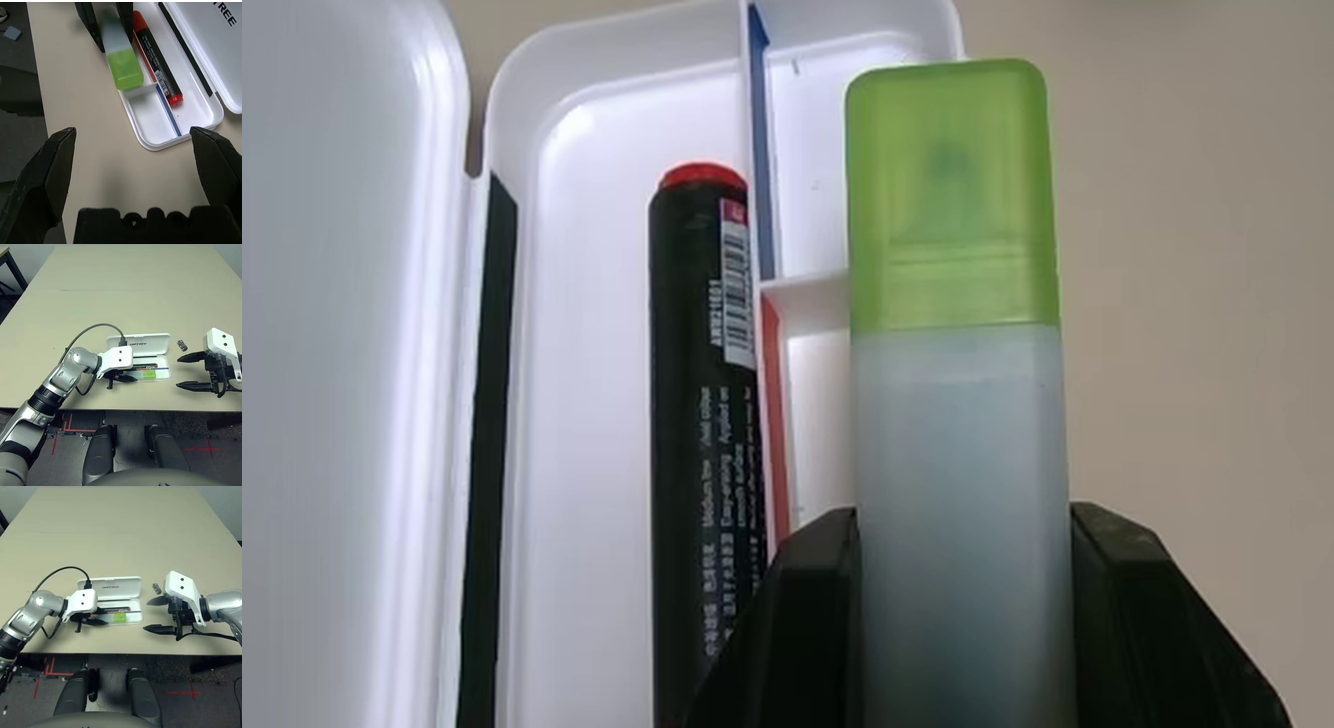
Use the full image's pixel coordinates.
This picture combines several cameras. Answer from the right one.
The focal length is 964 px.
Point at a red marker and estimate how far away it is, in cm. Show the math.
Position in the image: (707, 465)
Edge pixels: (651, 479), (761, 478)
Span in the image = √((761 − 651)² + (479 − 478)²) = 110 px
Actual span ≈ 1.7 cm
Depth = focal length × actual span ÷ span in the image = 964 × 1.7 ÷ 110 = 14.9 cm
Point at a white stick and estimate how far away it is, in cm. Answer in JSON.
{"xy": [962, 578], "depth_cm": 10.6}
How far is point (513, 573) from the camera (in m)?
0.149
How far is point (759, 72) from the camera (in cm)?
17.3
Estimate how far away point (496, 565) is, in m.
0.149
